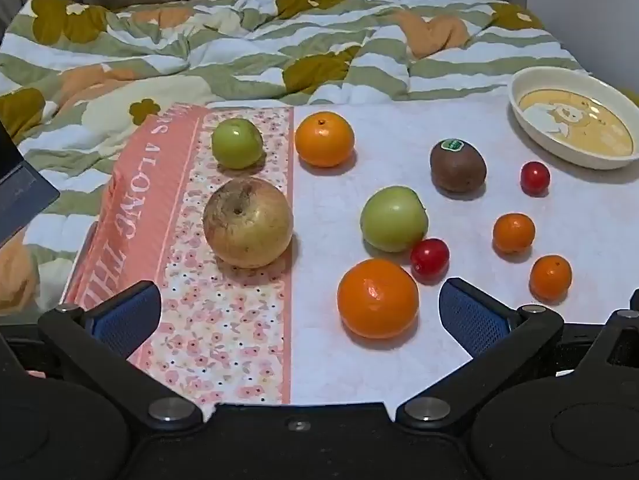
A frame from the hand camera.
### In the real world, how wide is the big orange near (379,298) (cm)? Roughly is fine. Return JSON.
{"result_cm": 6}

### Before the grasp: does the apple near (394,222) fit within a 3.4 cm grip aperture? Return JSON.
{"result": false}

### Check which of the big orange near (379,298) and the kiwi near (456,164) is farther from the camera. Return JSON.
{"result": "kiwi"}

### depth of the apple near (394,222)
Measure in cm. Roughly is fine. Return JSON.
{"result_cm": 33}

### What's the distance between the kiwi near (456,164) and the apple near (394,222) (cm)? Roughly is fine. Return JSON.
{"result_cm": 10}

